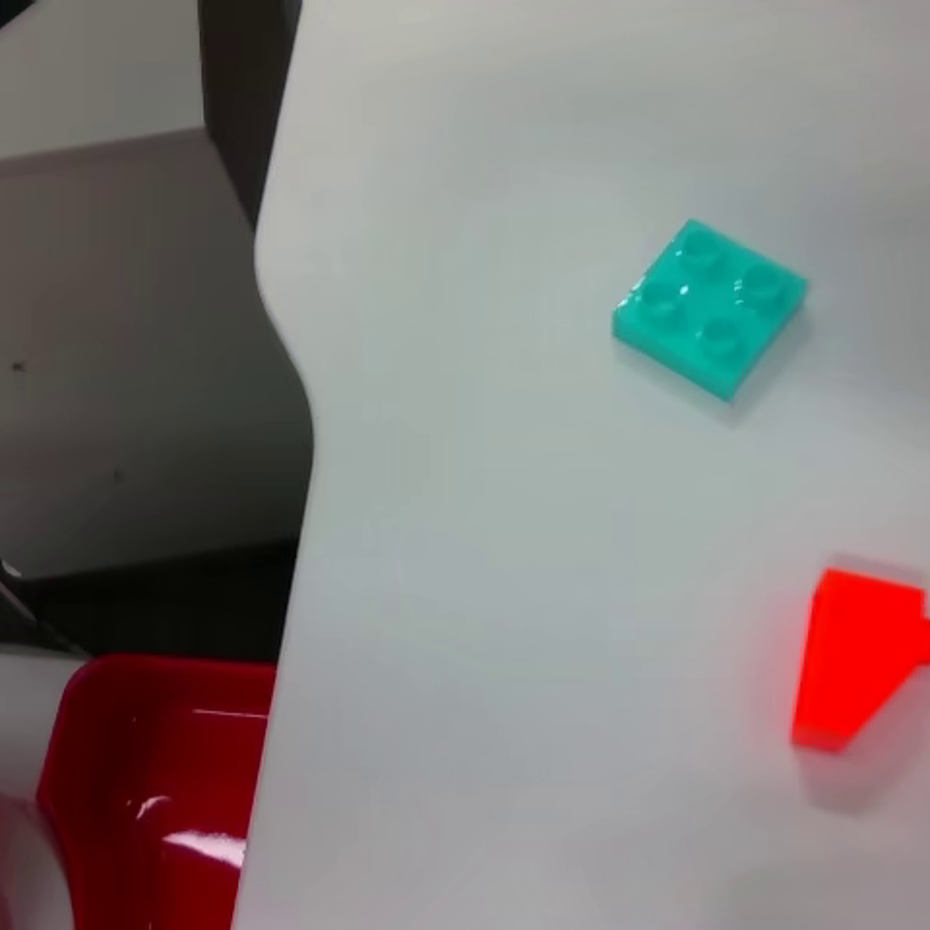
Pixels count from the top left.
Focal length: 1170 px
- Suppose the frame were flipped horizontally; would the teal block at 710,305 then be rightward of the red block at 861,659?
A. yes
B. no
- A
- Tap the red block at 861,659 on its side farthest from the teal block at 710,305. Does it scoot right or left as the camera sees it?
A. right
B. left
- B
